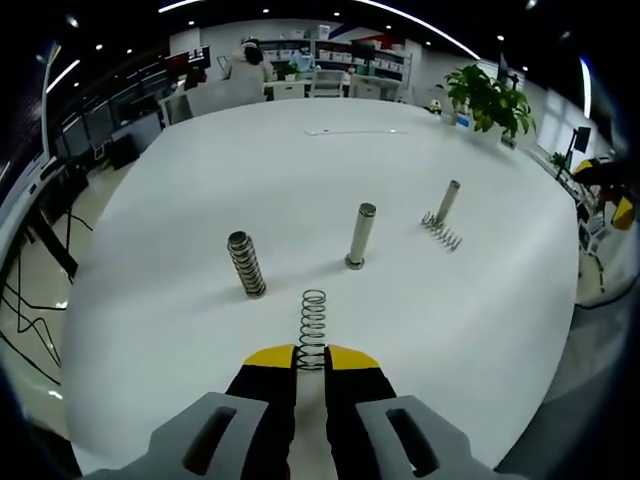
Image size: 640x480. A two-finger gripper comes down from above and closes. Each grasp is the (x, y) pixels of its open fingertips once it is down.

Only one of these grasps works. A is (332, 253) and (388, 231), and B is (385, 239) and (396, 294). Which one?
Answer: A

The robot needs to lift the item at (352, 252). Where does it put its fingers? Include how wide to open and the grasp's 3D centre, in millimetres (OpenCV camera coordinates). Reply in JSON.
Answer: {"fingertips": [[340, 239], [380, 238]], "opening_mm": 33, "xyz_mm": [36, -8, 159]}

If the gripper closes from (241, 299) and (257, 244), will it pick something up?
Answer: Yes

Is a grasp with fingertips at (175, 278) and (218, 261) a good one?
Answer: No

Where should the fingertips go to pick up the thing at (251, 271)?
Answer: [[224, 279], [273, 260]]

